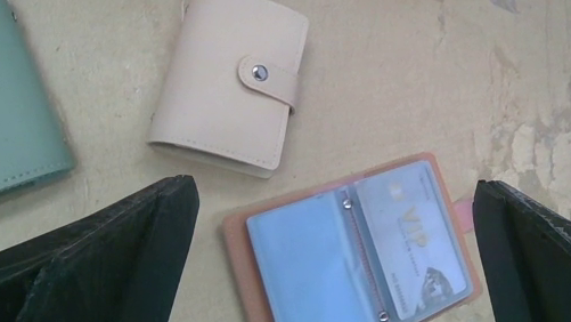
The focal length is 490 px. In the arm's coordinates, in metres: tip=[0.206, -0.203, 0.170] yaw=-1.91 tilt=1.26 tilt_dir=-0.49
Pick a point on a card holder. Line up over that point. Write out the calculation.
Card holder: at (302, 289)
Spot straight below the gripper: (228, 244)
Gap right in the picture: about 0.043 m
Gap up in the picture: about -0.024 m
Picture right, in the arm's axes = (cos(yaw), sin(yaw)) = (cos(-1.91), sin(-1.91)) = (-0.333, -0.943)
Picture up, in the arm's axes = (-sin(yaw), cos(yaw)) = (0.943, -0.333)
Move = gap right * picture right + gap up * picture up = 0.043 * (-0.333, -0.943) + (-0.024) * (0.943, -0.333) = (-0.037, -0.033) m
Target = tip + move = (0.206, -0.203) + (-0.037, -0.033) = (0.169, -0.236) m
Length of the move = sqrt((-0.037)^2 + (-0.033)^2) = 0.050 m
Lined up before moving (within 0.02 m)? 0.050 >= 0.02, so no
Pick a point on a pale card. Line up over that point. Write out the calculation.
Pale card: at (413, 248)
Spot straight below the gripper: (228, 244)
Gap right in the picture: about 0.116 m
Gap up in the picture: about 0.003 m
Picture right, in the arm's axes = (cos(yaw), sin(yaw)) = (cos(-1.91), sin(-1.91)) = (-0.333, -0.943)
Picture up, in the arm's axes = (-sin(yaw), cos(yaw)) = (0.943, -0.333)
Move = gap right * picture right + gap up * picture up = 0.116 * (-0.333, -0.943) + 0.003 * (0.943, -0.333) = (-0.036, -0.110) m
Target = tip + move = (0.206, -0.203) + (-0.036, -0.110) = (0.170, -0.313) m
Length of the move = sqrt((-0.036)^2 + (-0.110)^2) = 0.116 m
Lined up before moving (within 0.02 m)? 0.116 >= 0.02, so no
